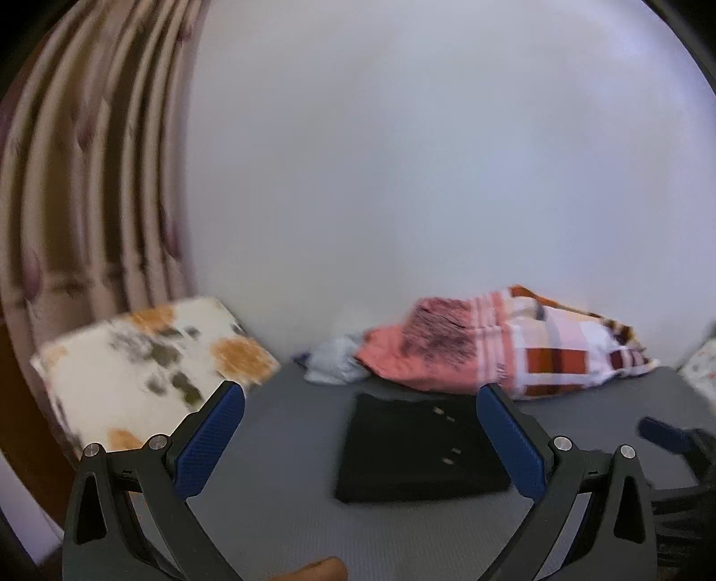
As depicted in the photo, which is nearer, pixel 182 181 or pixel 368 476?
pixel 368 476

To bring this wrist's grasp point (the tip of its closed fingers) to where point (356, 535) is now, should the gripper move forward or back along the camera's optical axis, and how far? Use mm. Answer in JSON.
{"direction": "forward", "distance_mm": 118}

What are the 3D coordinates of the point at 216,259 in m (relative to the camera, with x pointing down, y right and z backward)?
(-0.141, -0.475, -0.822)

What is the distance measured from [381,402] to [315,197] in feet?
1.720

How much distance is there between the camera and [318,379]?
24.48 inches

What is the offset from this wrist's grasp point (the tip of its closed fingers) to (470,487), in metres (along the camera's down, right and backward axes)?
(0.214, 0.150, -0.155)

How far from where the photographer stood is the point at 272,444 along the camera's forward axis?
1.371 ft

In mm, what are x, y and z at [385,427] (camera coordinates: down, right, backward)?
(203, 42, -412)

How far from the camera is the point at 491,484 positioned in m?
0.283

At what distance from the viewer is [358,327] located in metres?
0.741

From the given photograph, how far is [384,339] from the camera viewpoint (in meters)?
0.619

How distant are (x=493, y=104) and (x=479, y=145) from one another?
0.439 ft

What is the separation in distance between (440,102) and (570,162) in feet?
1.193

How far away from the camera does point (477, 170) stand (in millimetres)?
554

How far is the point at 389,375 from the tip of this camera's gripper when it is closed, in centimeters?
45.3

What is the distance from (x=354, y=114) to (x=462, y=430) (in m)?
0.740

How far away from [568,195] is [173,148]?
122.5 cm

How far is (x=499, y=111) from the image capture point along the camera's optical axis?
491 millimetres

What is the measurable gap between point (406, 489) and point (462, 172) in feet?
2.101

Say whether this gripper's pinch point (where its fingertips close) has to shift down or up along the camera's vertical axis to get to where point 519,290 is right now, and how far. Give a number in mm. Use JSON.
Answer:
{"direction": "up", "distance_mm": 61}

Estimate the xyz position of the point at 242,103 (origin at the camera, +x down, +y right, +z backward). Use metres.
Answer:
(-0.638, -0.375, -0.656)

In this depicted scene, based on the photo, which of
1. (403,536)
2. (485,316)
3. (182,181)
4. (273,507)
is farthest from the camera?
(182,181)

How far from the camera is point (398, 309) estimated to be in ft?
2.292

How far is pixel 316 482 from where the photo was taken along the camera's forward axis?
339 mm

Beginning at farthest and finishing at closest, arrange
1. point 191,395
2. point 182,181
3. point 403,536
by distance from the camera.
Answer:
1. point 182,181
2. point 191,395
3. point 403,536

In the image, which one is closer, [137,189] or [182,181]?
[137,189]

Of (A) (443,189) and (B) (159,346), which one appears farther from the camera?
(A) (443,189)
